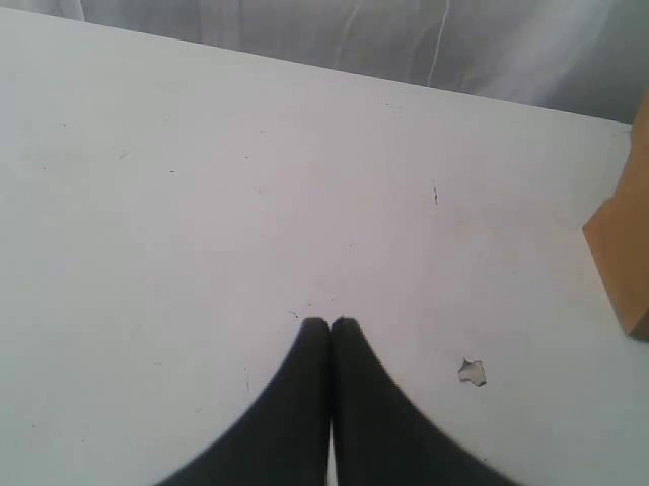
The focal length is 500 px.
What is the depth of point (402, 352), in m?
0.374
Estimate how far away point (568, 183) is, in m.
0.591
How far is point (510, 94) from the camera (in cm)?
80.2
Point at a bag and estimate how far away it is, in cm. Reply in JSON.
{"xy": [619, 263], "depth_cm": 44.1}
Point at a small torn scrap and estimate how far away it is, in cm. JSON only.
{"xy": [472, 373], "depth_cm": 37.0}
